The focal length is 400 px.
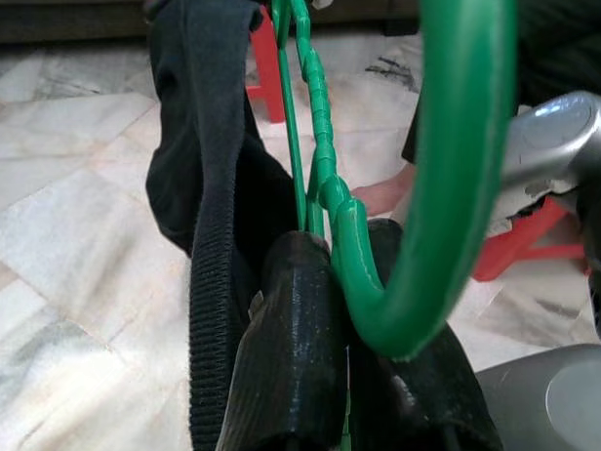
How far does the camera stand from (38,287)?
34.52 inches

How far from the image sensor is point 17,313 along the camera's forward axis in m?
0.85

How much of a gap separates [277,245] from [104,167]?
3.630 ft

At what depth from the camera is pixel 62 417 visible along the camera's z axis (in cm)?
74.5

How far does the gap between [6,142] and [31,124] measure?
0.266 ft

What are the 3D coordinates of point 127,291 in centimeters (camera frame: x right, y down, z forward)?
(-38.4, 14.6, 87.3)

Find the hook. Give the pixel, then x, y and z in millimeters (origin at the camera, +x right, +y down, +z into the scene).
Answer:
(459, 169), at (21, -7, 52)

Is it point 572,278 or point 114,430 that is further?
point 572,278

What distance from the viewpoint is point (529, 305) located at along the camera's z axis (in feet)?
2.94

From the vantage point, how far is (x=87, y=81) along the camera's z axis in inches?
48.01

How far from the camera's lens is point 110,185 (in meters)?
1.02

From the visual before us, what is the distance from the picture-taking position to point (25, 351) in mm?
807

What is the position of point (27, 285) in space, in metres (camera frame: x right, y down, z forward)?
(-0.609, 0.134, 0.880)

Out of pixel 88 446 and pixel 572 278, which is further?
pixel 572 278

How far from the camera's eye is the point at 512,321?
87.8 centimetres

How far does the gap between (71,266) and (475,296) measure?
935 millimetres

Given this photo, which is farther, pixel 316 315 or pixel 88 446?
pixel 88 446

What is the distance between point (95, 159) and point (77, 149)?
0.07m
